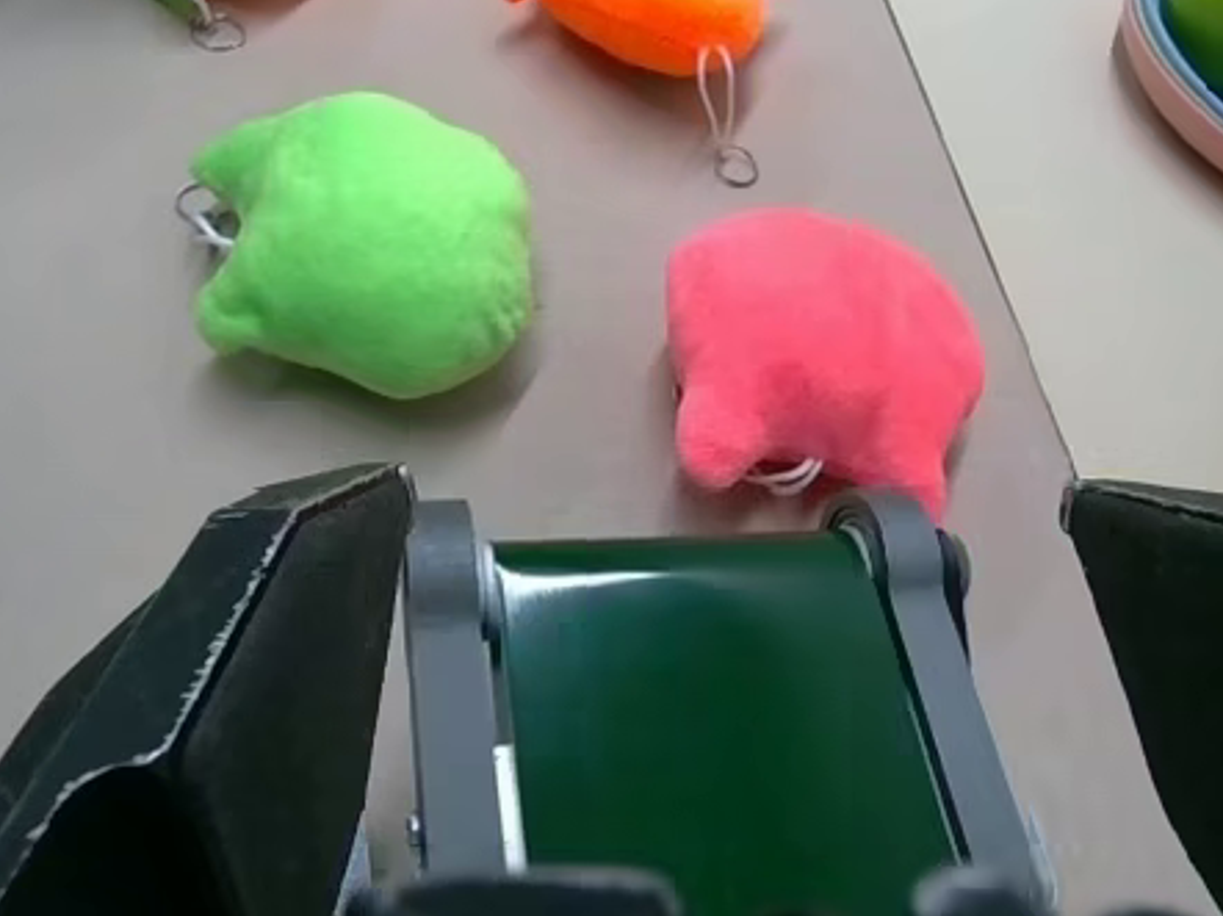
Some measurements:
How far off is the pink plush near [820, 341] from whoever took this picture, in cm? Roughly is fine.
Roughly 28 cm.

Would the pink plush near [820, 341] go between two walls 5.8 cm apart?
no

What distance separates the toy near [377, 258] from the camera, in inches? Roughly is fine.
Maybe 11 in.

